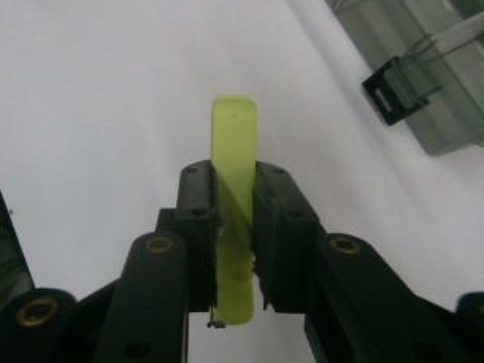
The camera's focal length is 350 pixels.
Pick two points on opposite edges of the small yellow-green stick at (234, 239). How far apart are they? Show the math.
Real span ≈ 6.4 cm
Edge pixels: (234, 97), (234, 324)
Span in pixels = 324 - 97 = 227 px
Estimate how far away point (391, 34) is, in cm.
16.0
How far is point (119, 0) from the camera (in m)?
0.20
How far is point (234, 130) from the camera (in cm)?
8.8
